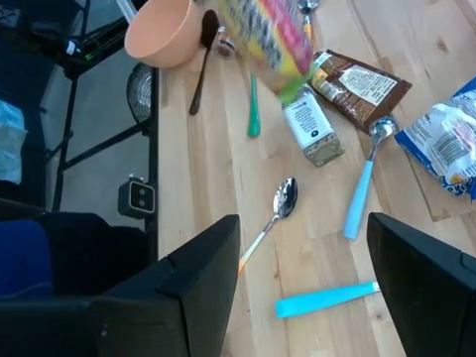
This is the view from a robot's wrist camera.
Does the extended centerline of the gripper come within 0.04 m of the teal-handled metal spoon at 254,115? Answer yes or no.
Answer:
No.
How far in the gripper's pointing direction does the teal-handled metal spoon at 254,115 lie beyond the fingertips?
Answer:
38.1 cm.
